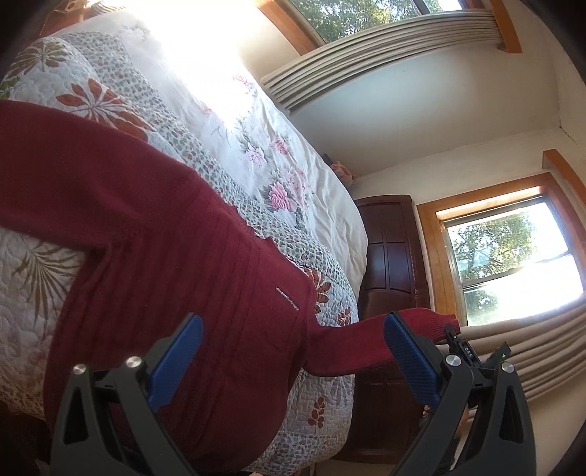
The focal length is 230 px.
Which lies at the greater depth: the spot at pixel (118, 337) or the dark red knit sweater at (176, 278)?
The dark red knit sweater at (176, 278)
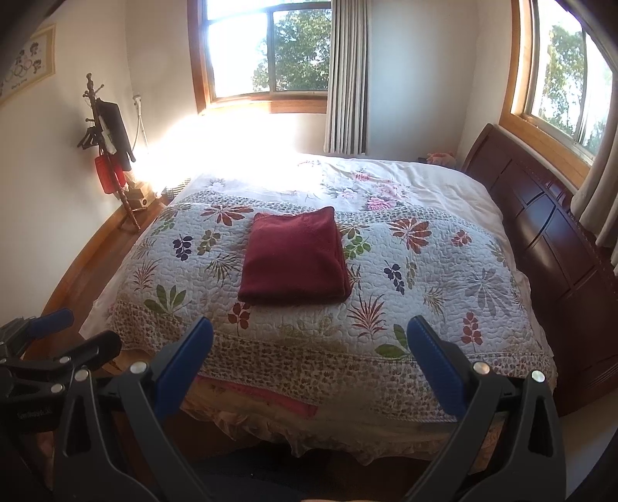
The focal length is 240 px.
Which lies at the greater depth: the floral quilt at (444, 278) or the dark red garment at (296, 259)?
The floral quilt
